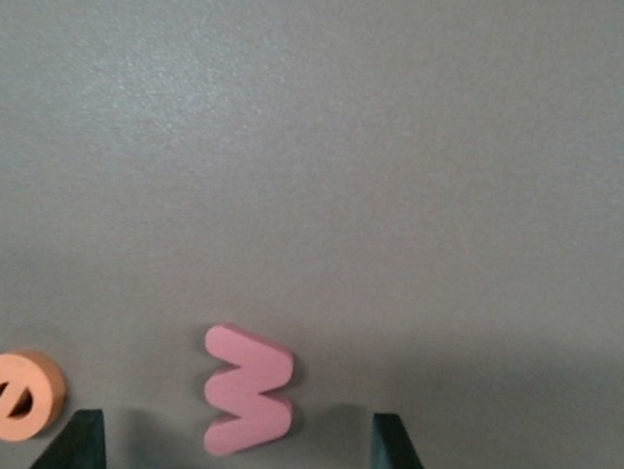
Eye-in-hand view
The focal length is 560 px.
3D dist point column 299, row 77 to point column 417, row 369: 90 mm
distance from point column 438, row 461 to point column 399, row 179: 80 mm
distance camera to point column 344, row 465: 162 mm
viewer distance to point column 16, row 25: 165 mm
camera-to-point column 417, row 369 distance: 161 mm
